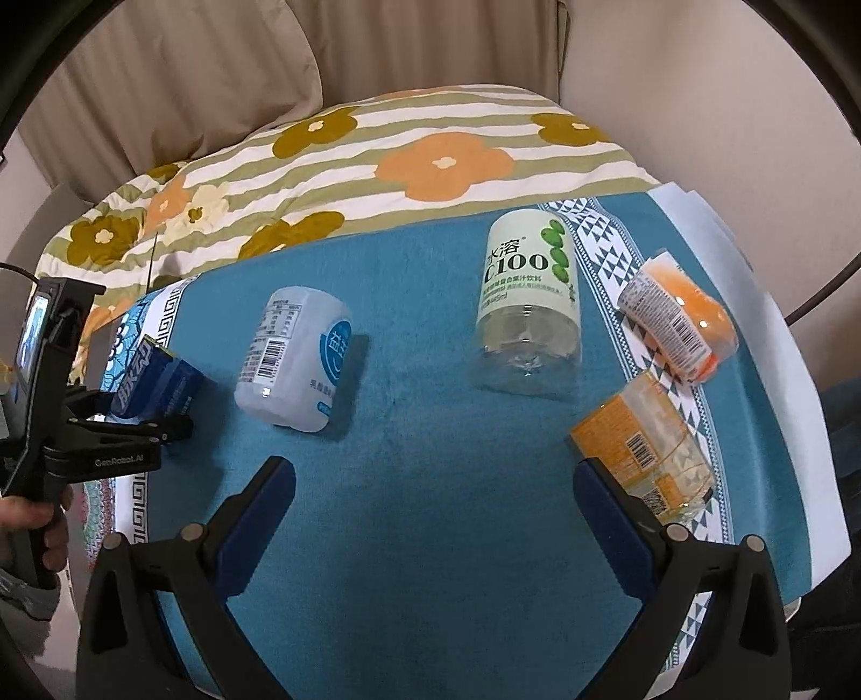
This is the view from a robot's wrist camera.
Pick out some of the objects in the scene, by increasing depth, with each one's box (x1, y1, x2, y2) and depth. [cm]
- orange snack package: [618, 251, 739, 382]; 15.9 cm
- white plastic bottle: [235, 287, 352, 432]; 16.3 cm
- white plastic bottle: [475, 208, 581, 397]; 17.3 cm
- striped floral bedding: [37, 85, 657, 374]; 63.6 cm

